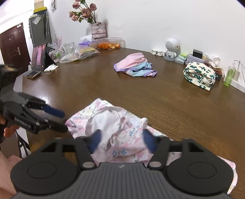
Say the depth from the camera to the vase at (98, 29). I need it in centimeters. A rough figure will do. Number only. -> 83
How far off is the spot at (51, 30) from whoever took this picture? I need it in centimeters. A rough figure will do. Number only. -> 205
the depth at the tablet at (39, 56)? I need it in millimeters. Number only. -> 602
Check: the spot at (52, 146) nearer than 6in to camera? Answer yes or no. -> yes
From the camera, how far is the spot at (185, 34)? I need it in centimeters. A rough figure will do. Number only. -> 48
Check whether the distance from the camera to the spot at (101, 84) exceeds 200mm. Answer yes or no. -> yes
